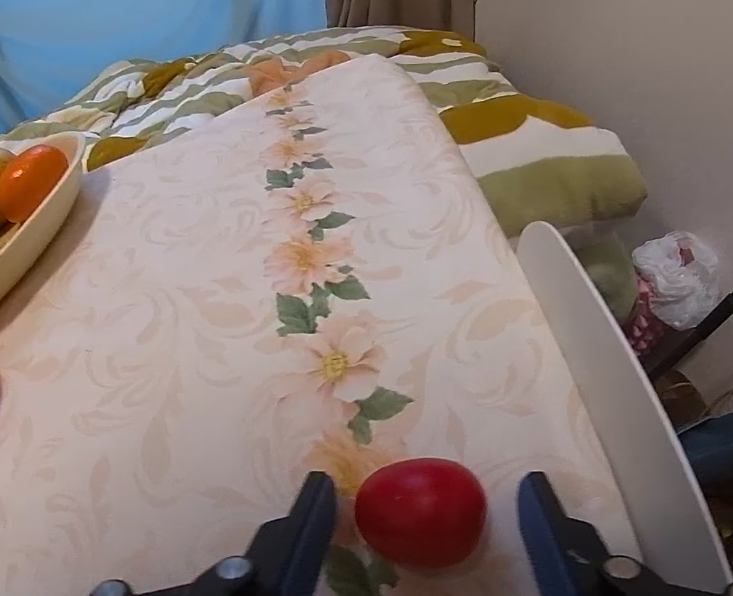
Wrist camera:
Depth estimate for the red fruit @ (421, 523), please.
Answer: 9.4 cm.
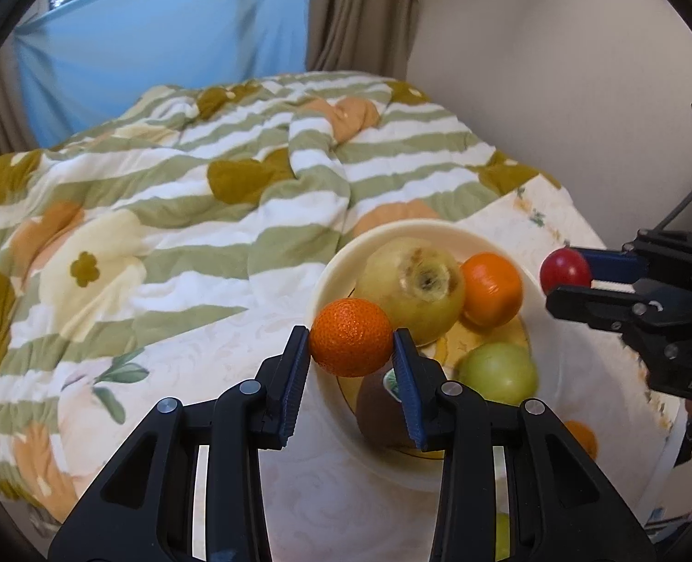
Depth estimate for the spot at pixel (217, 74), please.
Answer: 88.4 cm.
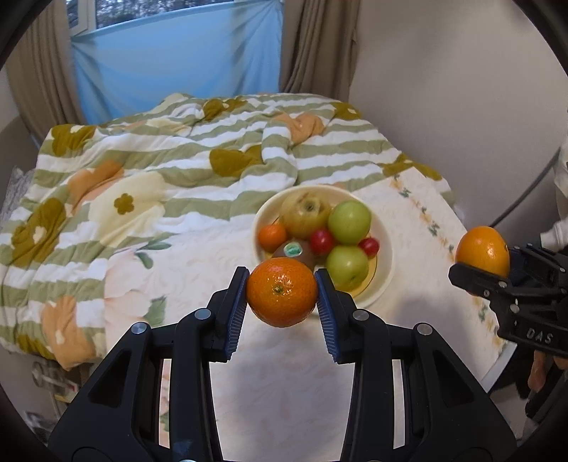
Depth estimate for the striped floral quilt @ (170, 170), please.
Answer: 60.5 cm.
